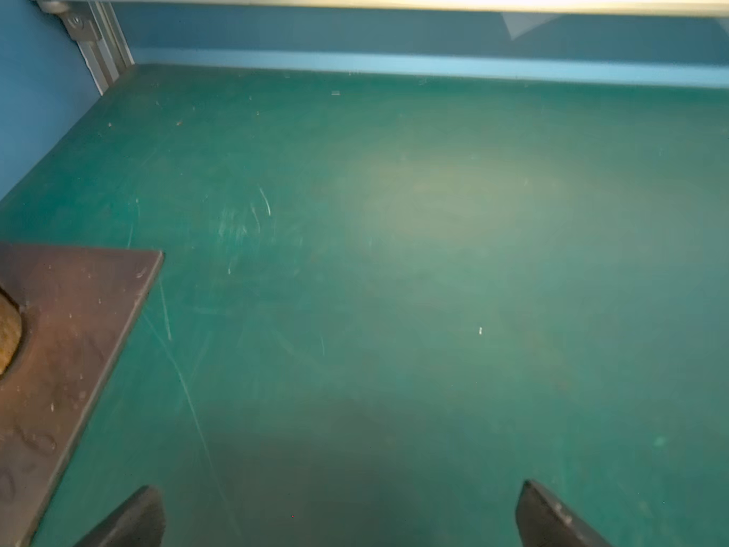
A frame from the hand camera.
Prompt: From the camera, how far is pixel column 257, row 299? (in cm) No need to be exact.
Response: 18

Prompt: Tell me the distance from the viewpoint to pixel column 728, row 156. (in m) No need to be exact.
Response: 0.27

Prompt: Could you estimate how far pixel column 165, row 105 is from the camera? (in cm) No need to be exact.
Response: 30

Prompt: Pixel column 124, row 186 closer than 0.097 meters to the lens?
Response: no

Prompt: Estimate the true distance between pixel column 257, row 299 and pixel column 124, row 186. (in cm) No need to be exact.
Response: 14

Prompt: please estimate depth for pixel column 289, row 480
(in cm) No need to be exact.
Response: 14

